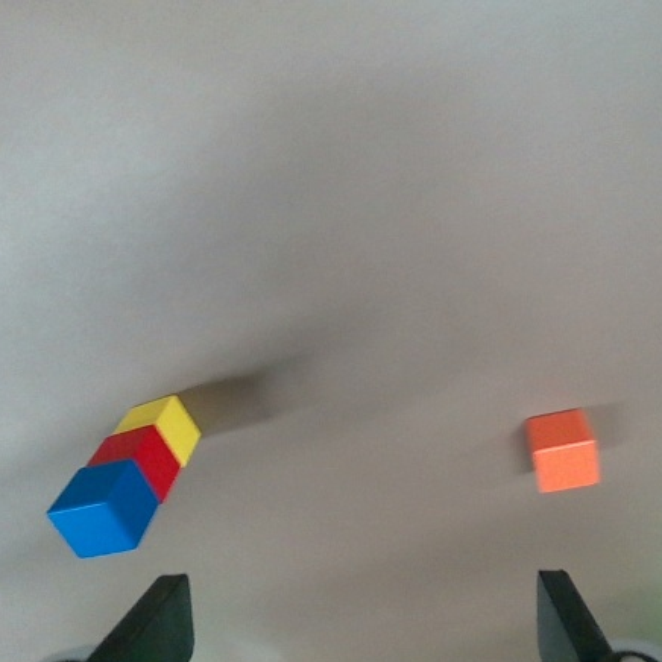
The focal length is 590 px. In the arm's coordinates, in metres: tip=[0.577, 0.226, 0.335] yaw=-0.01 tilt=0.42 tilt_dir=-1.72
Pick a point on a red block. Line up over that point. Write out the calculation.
Red block: at (145, 447)
Where the gripper would land: (409, 223)
Gap right in the image ≈ -0.211 m
Gap up in the image ≈ -0.159 m
Image right, in the arm's axes = (cos(yaw), sin(yaw)) = (cos(-0.01), sin(-0.01)) = (1.000, -0.010)
Image up, in the arm's axes = (-sin(yaw), cos(yaw)) = (0.010, 1.000)
Move = gap right × image right + gap up × image up = -0.211 × (1.000, -0.010) + (-0.159) × (0.010, 1.000) = (-0.213, -0.157) m
Target = tip + move = (0.577, 0.226) + (-0.213, -0.157) = (0.364, 0.069) m
Distance to move = √((-0.213)² + (-0.157)²) = 0.265 m
Lined up already (within 0.02 m)? 0.265 ≥ 0.02, so no
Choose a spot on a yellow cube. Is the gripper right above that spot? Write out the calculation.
Yellow cube: at (164, 413)
Where the gripper would land: (409, 223)
Gap right in the image ≈ -0.214 m
Gap up in the image ≈ -0.159 m
Image right, in the arm's axes = (cos(yaw), sin(yaw)) = (cos(-0.01), sin(-0.01)) = (1.000, -0.010)
Image up, in the arm's axes = (-sin(yaw), cos(yaw)) = (0.010, 1.000)
Move = gap right × image right + gap up × image up = -0.214 × (1.000, -0.010) + (-0.159) × (0.010, 1.000) = (-0.216, -0.157) m
Target = tip + move = (0.577, 0.226) + (-0.216, -0.157) = (0.361, 0.069) m
Distance to move = √((-0.216)² + (-0.157)²) = 0.267 m
Lined up (within 0.02 m)? 0.267 ≥ 0.02, so no
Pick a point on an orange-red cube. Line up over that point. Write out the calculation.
Orange-red cube: at (562, 447)
Where the gripper would land: (409, 223)
Gap right in the image ≈ 0.131 m
Gap up in the image ≈ -0.182 m
Image right, in the arm's axes = (cos(yaw), sin(yaw)) = (cos(-0.01), sin(-0.01)) = (1.000, -0.010)
Image up, in the arm's axes = (-sin(yaw), cos(yaw)) = (0.010, 1.000)
Move = gap right × image right + gap up × image up = 0.131 × (1.000, -0.010) + (-0.182) × (0.010, 1.000) = (0.129, -0.183) m
Target = tip + move = (0.577, 0.226) + (0.129, -0.183) = (0.706, 0.043) m
Distance to move = √(0.129² + (-0.183)²) = 0.224 m
Lined up already (within 0.02 m)? 0.224 ≥ 0.02, so no
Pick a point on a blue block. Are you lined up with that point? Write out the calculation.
Blue block: at (104, 512)
Where the gripper would land: (409, 223)
Gap right in the image ≈ -0.211 m
Gap up in the image ≈ -0.161 m
Image right, in the arm's axes = (cos(yaw), sin(yaw)) = (cos(-0.01), sin(-0.01)) = (1.000, -0.010)
Image up, in the arm's axes = (-sin(yaw), cos(yaw)) = (0.010, 1.000)
Move = gap right × image right + gap up × image up = -0.211 × (1.000, -0.010) + (-0.161) × (0.010, 1.000) = (-0.213, -0.159) m
Target = tip + move = (0.577, 0.226) + (-0.213, -0.159) = (0.364, 0.067) m
Distance to move = √((-0.213)² + (-0.159)²) = 0.266 m
Lined up (within 0.02 m)? 0.266 ≥ 0.02, so no
